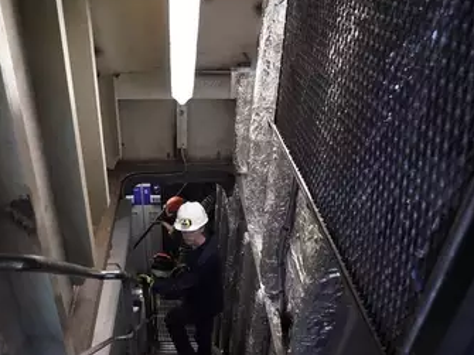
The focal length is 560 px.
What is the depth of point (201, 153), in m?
5.619
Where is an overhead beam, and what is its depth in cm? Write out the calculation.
Location: (164, 88)
Edge pixels: (115, 85), (229, 85)
Span in the image = 229 - 115 = 114 px
Physical span ~ 100.1 cm
Distance = focal length * physical span / span in the image = 560 * 100.1 / 114 = 491.7 cm
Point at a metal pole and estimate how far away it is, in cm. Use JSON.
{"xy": [21, 265], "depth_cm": 220.5}
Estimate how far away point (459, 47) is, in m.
1.734
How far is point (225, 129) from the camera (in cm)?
549.9
